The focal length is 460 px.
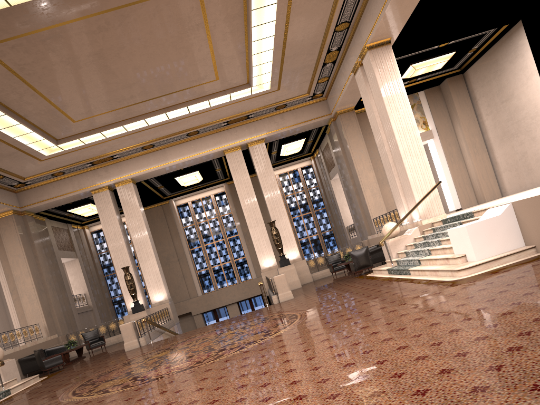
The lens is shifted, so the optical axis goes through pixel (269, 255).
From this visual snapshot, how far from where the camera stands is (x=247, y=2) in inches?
441

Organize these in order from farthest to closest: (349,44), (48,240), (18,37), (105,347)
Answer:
(48,240), (105,347), (349,44), (18,37)

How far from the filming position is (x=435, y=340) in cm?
457

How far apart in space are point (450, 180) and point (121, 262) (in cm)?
1431

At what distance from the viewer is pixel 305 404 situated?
3.86 metres

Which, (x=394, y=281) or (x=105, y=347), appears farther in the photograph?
(x=105, y=347)

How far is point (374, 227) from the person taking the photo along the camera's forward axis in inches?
746

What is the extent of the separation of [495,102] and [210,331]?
553 inches

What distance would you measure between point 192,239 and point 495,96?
54.7 ft

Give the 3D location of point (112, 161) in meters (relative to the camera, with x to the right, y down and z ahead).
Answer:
(-6.52, -3.89, 19.18)

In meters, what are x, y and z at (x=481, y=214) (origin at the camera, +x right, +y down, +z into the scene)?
(4.72, -0.92, 10.36)

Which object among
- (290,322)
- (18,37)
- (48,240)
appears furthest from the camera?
(48,240)

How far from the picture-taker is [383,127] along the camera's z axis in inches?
563

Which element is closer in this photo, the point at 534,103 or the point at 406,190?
the point at 406,190

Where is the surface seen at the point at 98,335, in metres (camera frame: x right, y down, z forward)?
(-6.75, 3.15, 18.33)

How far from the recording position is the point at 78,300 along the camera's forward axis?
22890 millimetres

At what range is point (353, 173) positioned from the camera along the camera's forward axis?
19.6 meters

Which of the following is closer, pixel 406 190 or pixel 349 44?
pixel 406 190

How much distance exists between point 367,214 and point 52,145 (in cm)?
1215

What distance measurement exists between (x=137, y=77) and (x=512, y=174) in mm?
14221

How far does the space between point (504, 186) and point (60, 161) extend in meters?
17.5

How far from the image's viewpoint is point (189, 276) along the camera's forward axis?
85.5 ft

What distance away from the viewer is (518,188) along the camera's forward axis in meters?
18.0
